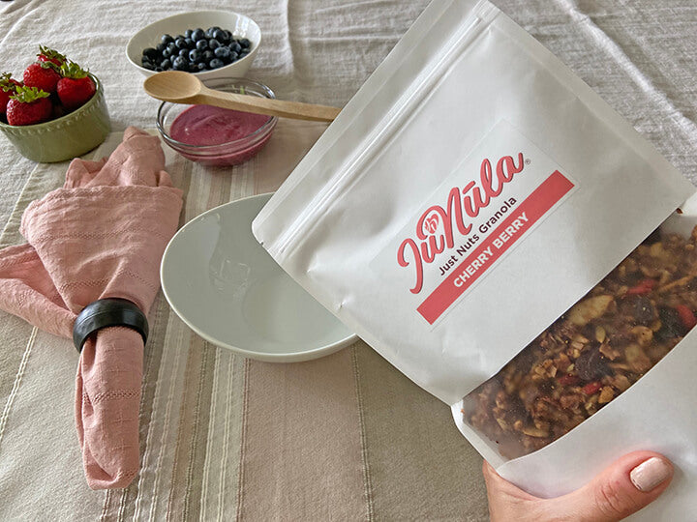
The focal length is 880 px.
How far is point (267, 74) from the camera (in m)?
0.960
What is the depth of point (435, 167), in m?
0.532
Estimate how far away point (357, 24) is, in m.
1.036
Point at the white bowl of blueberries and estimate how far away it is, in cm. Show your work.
Location: (196, 44)
Endpoints: (126, 49), (260, 41)
Apparent size = √((260 − 126)² + (49 − 41)²) = 134 px
Real size ≈ 14.2 cm
Distance = focal length × real size ÷ apparent size = 880 × 14.2 ÷ 134 = 93.3 cm
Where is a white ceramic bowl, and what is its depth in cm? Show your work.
Location: (243, 291)
Endpoints: (177, 233), (324, 355)
Apparent size = √((324 − 177)² + (355 − 233)²) = 191 px
Real size ≈ 15.1 cm
Distance = focal length × real size ÷ apparent size = 880 × 15.1 ÷ 191 = 69.6 cm
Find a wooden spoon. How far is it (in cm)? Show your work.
Location: (236, 101)
Endpoints: (143, 82), (335, 117)
Apparent size = √((335 − 143)² + (117 − 82)²) = 195 px
Real size ≈ 17.9 cm
Distance = focal length × real size ÷ apparent size = 880 × 17.9 ÷ 195 = 80.8 cm
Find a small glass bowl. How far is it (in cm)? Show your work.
Location: (228, 147)
Endpoints: (164, 139), (276, 117)
Apparent size = √((276 − 164)² + (139 − 117)²) = 114 px
Real size ≈ 10.7 cm
Distance = focal length × real size ÷ apparent size = 880 × 10.7 ÷ 114 = 82.6 cm
